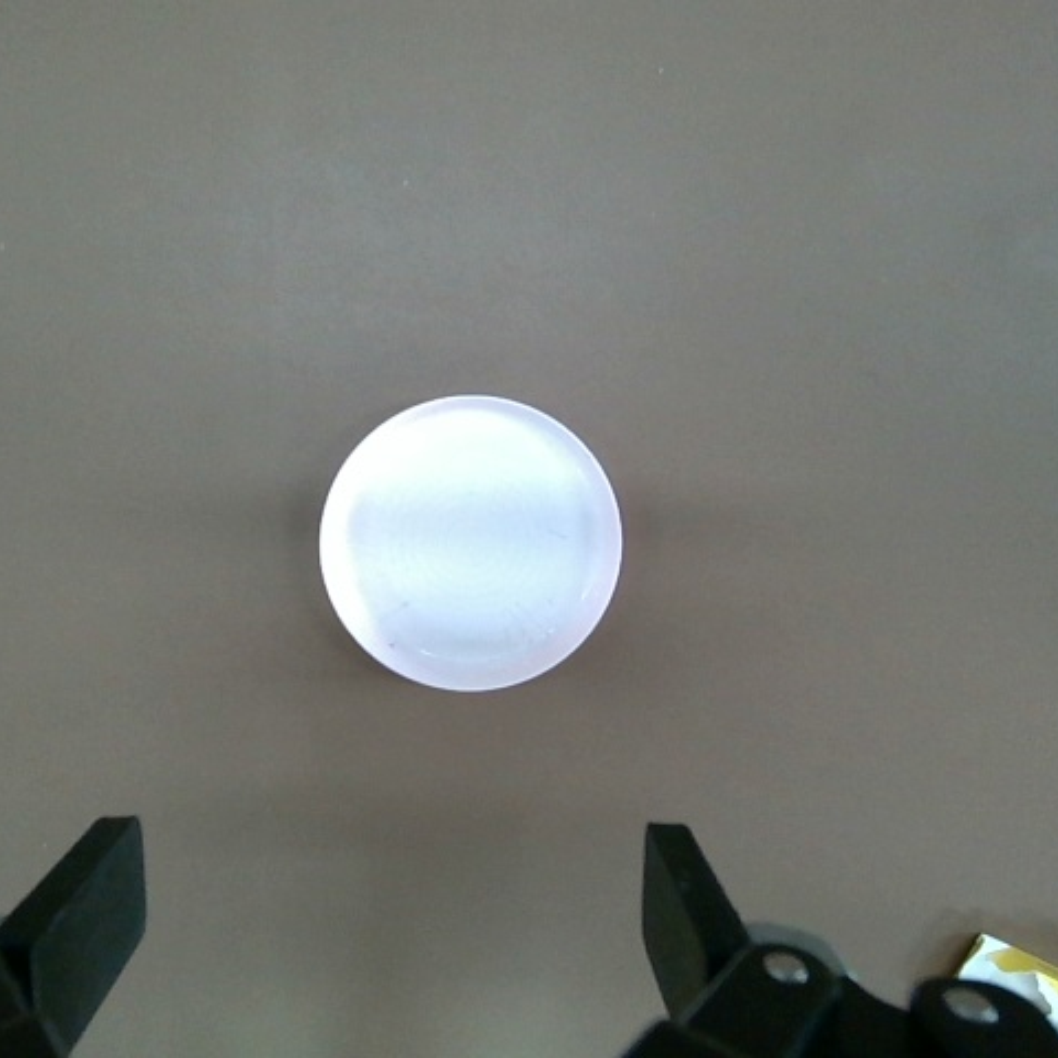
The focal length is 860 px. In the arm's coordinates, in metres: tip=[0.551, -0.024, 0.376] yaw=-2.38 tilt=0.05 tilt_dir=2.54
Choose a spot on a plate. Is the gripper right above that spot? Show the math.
Plate: pixel (468, 527)
Where the gripper would land: (427, 526)
Error right in the image ~ 0.025 m
Error up in the image ~ -0.001 m
Image right, in the arm's axes = (cos(yaw), sin(yaw)) = (cos(-2.38), sin(-2.38)) = (-0.724, -0.690)
Image up, in the arm's axes = (-sin(yaw), cos(yaw)) = (0.690, -0.724)
Move = error right * image right + error up * image up = 0.025 * (-0.724, -0.690) + (-0.001) * (0.690, -0.724) = (-0.019, -0.017) m
Goal = tip + move = (0.551, -0.024) + (-0.019, -0.017) = (0.532, -0.041) m
Length of the move = sqrt((-0.019)**2 + (-0.017)**2) = 0.025 m
Lined up (within 0.02 m)? 0.025 >= 0.02, so no
